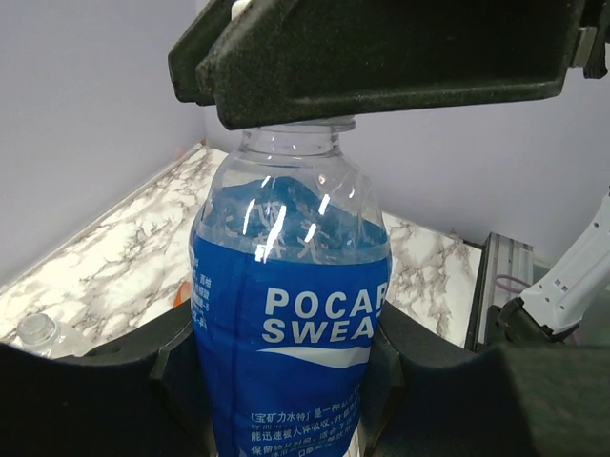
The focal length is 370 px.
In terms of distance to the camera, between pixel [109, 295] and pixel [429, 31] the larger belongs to pixel [109, 295].
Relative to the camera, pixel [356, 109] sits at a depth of 3.1 inches.
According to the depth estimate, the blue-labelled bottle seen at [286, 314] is 3.2 inches from the camera.
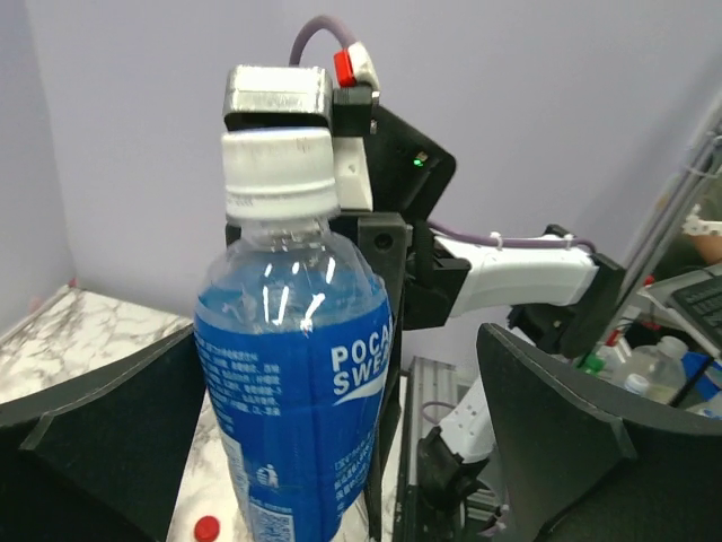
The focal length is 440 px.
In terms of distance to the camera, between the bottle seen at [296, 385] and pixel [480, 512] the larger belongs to pixel [480, 512].
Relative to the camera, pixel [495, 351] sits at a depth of 5.1 inches.
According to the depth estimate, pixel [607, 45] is 23.5 inches from the camera.
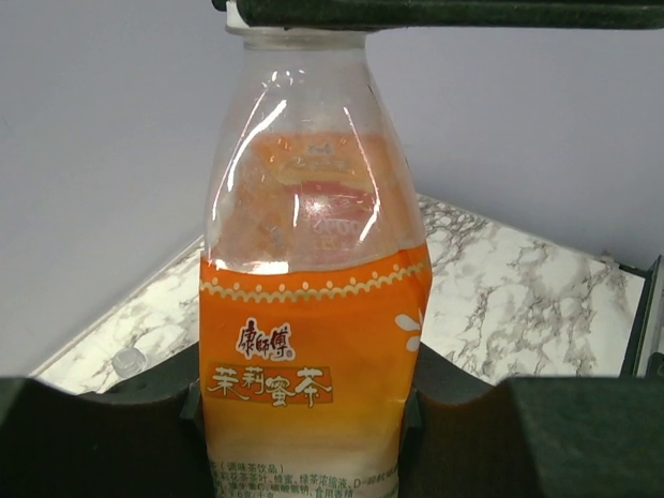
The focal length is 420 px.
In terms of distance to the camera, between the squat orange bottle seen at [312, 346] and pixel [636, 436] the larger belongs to the squat orange bottle seen at [312, 346].
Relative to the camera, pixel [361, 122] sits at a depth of 3.1 inches.
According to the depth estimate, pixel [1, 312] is 22.2 inches from the camera.
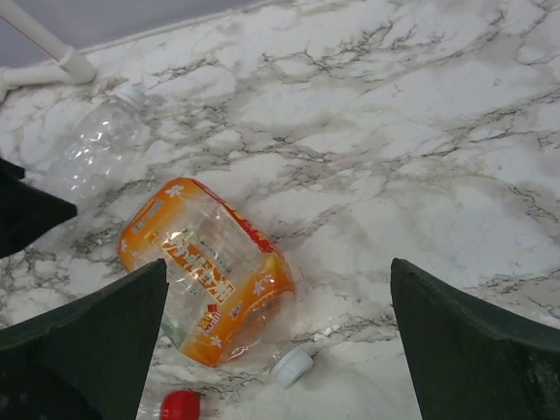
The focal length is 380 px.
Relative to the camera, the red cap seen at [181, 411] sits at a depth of 11.9 inches.
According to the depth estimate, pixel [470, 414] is 3.1 inches from the camera.
